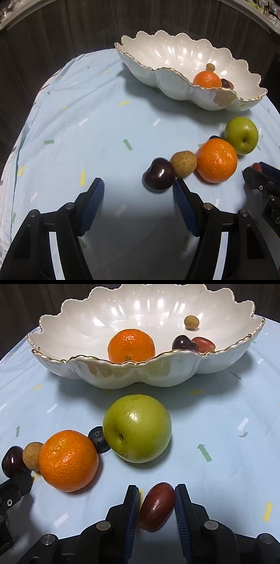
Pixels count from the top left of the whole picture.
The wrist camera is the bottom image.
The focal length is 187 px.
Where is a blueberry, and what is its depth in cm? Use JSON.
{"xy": [97, 439], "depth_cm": 14.1}
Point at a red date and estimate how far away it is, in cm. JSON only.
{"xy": [156, 507], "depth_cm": 10.8}
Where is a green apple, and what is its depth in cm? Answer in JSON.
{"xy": [137, 428], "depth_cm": 11.3}
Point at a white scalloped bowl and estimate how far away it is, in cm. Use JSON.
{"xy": [123, 376], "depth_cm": 13.1}
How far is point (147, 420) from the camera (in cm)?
11.4
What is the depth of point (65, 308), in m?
0.212
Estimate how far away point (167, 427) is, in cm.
12.1
